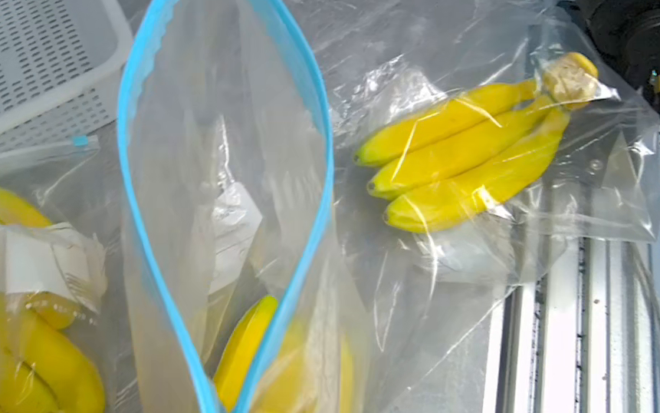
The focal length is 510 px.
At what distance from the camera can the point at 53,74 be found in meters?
0.527

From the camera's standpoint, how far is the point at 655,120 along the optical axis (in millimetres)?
506

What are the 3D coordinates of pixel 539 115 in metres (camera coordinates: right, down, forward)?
(0.166, -0.072, 0.466)

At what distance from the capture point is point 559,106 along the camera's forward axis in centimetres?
46.4

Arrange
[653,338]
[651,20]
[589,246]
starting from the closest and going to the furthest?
[651,20] < [653,338] < [589,246]

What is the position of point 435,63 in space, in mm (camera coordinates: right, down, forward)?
(102, -139, 554)

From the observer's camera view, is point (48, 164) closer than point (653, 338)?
No

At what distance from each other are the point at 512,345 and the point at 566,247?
0.094m

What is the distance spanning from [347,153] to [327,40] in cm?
13.8

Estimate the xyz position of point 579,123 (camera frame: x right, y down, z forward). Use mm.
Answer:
(203, -68, 484)

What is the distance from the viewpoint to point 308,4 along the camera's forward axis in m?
0.587

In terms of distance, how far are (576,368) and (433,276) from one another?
0.113 m

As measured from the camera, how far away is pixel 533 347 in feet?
1.447

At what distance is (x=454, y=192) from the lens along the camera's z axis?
1.499ft

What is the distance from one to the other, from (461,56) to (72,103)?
388mm

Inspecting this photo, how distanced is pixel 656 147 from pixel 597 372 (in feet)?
0.653

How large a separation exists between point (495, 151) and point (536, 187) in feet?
0.164

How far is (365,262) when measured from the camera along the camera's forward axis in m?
0.460

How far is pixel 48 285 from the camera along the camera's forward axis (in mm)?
306

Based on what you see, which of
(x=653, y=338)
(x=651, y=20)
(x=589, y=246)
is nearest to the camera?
(x=651, y=20)

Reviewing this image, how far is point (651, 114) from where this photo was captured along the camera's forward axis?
1.650 feet

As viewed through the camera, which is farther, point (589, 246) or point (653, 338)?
point (589, 246)
